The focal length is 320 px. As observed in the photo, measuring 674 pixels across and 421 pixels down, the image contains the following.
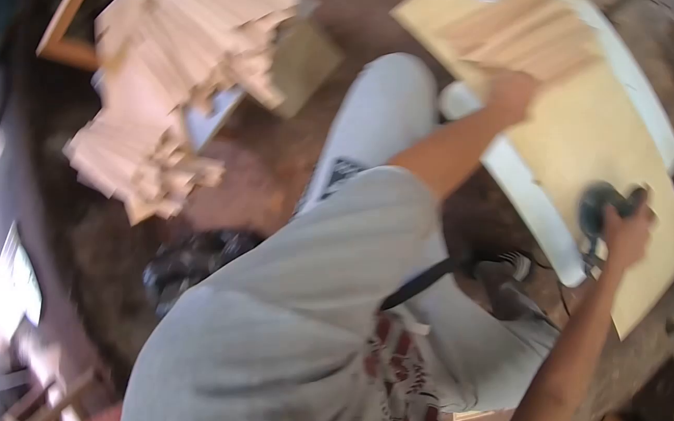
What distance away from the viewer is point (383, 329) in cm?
39.8

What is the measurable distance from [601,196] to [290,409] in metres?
0.63

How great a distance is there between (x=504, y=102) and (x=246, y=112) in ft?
2.99

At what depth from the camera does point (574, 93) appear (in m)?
0.47

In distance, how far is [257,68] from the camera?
554 millimetres

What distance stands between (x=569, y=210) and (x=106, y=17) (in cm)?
133.2

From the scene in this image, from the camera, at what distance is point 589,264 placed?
0.50m

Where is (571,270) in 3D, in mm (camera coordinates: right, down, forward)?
(489, 136, 529)

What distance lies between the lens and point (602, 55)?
17.90 inches

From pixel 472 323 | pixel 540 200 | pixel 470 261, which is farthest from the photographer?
pixel 470 261

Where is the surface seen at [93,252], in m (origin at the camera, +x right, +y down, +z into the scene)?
(-0.831, 0.162, 0.854)

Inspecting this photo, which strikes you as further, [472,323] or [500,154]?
[500,154]

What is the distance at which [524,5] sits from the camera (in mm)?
463

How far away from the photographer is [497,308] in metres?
0.72

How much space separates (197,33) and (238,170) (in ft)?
2.07

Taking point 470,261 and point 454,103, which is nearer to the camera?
point 454,103

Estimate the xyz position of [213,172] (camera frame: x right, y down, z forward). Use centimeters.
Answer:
(-24.1, -7.2, 58.6)

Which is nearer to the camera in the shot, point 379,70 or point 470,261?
point 379,70

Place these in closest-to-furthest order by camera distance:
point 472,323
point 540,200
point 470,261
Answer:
point 472,323 < point 540,200 < point 470,261

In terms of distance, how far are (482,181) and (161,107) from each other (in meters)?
0.91

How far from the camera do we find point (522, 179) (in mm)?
540

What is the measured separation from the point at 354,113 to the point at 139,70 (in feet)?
1.82

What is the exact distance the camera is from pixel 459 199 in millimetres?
916
